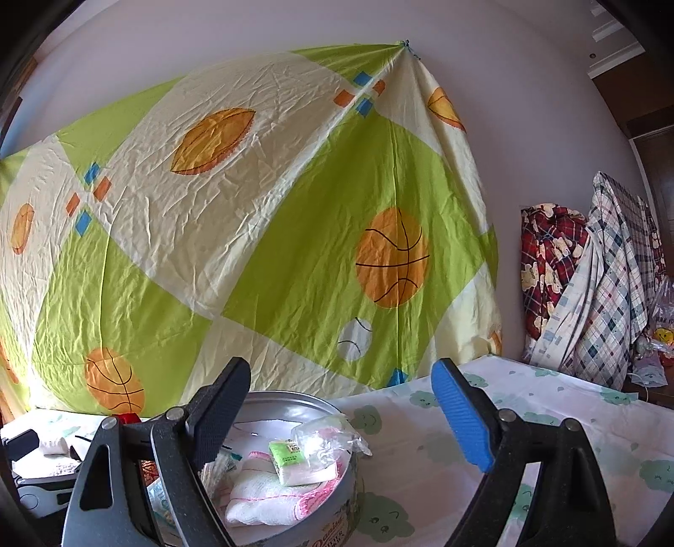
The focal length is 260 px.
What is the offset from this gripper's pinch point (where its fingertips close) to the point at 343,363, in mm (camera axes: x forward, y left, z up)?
(288, -5, -86)

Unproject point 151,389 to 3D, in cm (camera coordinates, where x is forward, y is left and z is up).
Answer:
(34.3, 33.2, -17.6)

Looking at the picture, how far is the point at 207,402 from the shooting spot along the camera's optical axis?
0.077 metres

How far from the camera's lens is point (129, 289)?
31.3cm

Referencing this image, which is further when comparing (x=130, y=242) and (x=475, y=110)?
(x=475, y=110)

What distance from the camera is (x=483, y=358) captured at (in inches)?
17.65

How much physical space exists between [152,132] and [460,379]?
551mm

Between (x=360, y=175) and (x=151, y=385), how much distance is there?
0.519 meters

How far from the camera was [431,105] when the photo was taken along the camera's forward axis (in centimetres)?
43.8

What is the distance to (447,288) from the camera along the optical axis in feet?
1.447

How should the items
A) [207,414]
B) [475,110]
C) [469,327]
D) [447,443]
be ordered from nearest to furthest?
[207,414], [447,443], [469,327], [475,110]

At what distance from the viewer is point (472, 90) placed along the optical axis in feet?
1.538

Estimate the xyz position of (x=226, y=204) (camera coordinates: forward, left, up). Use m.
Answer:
(0.355, 0.174, 0.131)

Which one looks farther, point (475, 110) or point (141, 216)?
point (475, 110)

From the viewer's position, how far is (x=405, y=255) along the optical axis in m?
0.429

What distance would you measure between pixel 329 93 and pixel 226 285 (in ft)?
1.301

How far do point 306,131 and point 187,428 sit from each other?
1.461 feet

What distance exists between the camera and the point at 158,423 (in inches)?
2.39

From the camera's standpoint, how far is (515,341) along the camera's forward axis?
502 millimetres

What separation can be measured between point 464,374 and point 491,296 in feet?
0.489

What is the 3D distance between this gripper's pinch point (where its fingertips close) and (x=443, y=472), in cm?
19.0

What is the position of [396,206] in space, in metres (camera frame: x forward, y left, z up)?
(0.415, -0.095, 0.140)

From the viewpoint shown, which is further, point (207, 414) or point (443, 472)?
point (443, 472)

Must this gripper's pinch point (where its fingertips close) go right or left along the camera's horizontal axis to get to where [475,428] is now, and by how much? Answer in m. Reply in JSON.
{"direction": "right", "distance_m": 0.044}

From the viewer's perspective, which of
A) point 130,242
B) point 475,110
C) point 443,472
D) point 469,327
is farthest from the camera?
point 475,110

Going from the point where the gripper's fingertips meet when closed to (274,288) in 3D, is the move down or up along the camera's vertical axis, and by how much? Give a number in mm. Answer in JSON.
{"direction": "up", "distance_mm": 39}

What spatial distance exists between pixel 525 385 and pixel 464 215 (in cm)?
30.9
